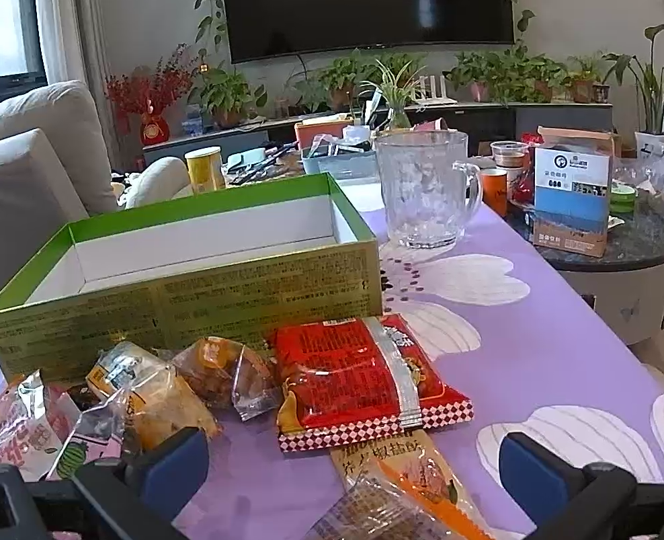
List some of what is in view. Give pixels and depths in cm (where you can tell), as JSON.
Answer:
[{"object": "round side table", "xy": [630, 247], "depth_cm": 84.1}, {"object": "red packet", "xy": [356, 379], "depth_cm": 23.0}, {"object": "green box", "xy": [187, 299], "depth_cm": 28.9}, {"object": "orange-edged clear packet", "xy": [403, 506]}, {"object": "glass jug", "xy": [425, 189]}, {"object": "purple flowered cloth", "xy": [550, 341], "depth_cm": 28.9}]

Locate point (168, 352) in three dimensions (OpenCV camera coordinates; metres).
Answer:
(-0.102, 0.049, 0.295)

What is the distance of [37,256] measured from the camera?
37.8 cm

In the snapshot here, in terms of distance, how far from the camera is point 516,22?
2466 mm

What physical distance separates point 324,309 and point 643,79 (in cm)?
310.1

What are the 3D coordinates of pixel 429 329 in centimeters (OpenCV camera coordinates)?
(6.4, 3.8, 32.0)

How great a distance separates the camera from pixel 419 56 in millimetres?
2522

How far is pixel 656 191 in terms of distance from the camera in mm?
2121

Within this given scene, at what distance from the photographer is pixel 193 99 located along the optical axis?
2463mm

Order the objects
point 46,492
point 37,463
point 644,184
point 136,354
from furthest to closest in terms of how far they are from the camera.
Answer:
point 644,184, point 136,354, point 37,463, point 46,492

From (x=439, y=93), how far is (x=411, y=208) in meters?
2.43

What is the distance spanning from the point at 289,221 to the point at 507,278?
0.22 meters

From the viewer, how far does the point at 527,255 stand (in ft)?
1.33

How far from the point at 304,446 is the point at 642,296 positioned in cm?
86.6

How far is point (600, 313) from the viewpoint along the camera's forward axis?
0.84m

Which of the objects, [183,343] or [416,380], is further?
[183,343]

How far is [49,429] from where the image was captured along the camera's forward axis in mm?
208
